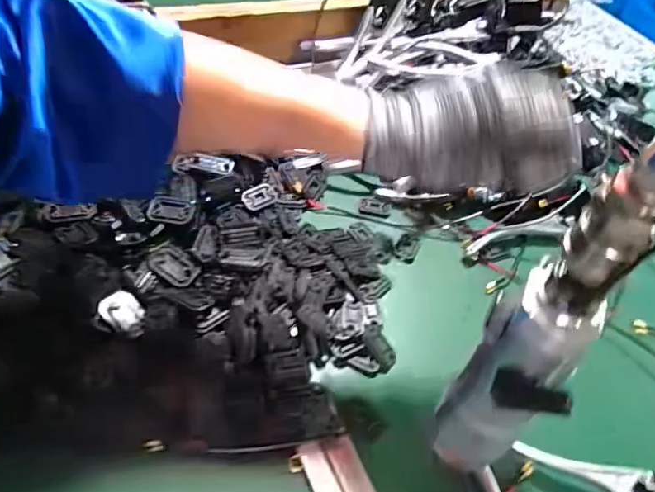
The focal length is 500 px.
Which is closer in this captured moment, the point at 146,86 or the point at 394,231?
the point at 146,86

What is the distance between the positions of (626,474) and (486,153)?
10.71 inches

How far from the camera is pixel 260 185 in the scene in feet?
1.72

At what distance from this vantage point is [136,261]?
0.43 metres

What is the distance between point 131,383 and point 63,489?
0.08 m

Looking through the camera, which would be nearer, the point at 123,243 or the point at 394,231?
the point at 123,243

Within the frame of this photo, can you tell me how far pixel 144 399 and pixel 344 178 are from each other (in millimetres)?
321

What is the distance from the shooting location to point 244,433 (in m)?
0.38

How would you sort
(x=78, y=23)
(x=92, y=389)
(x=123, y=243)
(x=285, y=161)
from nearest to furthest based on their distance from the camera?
(x=78, y=23), (x=92, y=389), (x=123, y=243), (x=285, y=161)

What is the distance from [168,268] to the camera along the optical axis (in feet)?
1.43

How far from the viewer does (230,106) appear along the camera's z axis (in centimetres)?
29.3

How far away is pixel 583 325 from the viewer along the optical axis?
177 millimetres

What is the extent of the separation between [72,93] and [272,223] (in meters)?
0.25

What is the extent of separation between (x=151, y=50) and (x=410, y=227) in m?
0.35

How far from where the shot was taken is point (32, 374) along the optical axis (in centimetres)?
39.2

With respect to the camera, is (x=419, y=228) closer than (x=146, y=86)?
No

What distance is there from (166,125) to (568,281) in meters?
0.24

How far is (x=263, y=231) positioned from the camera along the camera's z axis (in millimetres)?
477

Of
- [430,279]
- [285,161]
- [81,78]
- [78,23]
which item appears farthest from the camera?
[285,161]

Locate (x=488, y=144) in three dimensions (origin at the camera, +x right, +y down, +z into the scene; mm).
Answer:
(99, -63, 303)

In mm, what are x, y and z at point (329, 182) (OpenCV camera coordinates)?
(2, -74, 573)

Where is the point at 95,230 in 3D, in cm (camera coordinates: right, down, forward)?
(-20.5, -1.4, 43.9)

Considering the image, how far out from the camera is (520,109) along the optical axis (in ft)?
0.95
